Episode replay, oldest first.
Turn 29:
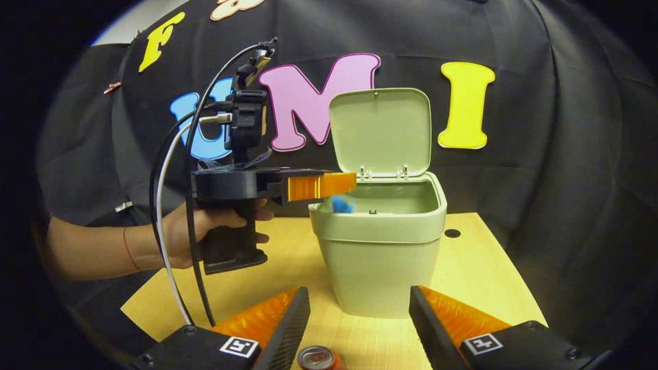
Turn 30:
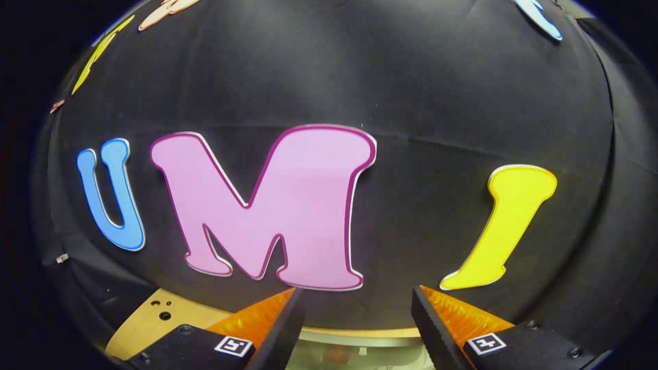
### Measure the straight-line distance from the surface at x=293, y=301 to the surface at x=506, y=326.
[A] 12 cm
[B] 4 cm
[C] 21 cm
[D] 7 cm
A

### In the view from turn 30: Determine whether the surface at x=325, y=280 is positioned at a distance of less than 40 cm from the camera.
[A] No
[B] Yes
B

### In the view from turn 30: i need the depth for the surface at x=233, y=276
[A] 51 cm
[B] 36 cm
B

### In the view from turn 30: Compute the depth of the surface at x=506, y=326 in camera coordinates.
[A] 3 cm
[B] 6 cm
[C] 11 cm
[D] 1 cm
B

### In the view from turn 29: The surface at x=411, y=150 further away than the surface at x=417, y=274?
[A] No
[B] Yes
B

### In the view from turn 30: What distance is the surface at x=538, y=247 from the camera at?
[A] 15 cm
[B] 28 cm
B

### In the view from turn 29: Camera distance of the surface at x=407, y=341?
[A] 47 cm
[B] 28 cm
B

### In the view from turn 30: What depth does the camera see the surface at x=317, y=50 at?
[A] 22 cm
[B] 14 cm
A

